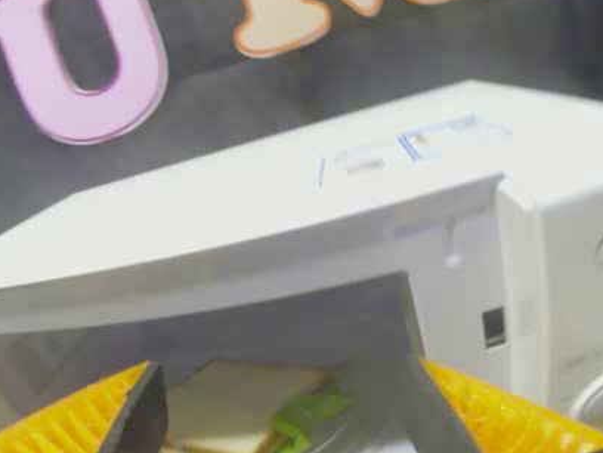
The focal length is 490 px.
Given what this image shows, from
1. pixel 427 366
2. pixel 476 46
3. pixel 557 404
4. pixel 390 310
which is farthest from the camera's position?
pixel 476 46

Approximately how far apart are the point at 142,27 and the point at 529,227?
1.840 feet

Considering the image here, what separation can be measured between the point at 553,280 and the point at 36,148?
68.5cm

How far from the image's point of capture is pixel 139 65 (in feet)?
1.82

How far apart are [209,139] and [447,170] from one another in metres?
0.46

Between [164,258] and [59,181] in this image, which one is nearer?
[164,258]

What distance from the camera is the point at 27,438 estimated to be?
0.09 m

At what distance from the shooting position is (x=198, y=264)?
183 millimetres

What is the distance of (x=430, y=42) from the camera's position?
0.52 meters

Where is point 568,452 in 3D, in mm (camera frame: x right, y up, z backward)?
(63, -63, -87)

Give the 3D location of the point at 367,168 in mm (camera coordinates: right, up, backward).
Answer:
(33, 32, -232)

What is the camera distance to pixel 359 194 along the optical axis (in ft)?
0.62

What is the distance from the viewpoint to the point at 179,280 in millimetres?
187

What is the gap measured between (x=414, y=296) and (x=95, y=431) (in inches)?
5.07

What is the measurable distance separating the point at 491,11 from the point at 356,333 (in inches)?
17.69

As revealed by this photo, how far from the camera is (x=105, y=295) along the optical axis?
0.19m

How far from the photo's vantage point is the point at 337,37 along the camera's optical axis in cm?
52.3

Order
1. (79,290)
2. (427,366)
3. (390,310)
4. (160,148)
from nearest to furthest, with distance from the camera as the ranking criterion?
1. (427,366)
2. (79,290)
3. (390,310)
4. (160,148)

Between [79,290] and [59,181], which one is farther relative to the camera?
[59,181]

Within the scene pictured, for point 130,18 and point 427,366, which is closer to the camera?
point 427,366

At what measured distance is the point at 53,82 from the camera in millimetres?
571

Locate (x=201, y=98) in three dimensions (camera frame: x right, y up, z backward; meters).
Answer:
(-0.126, 0.181, -0.567)

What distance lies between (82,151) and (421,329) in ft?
1.88
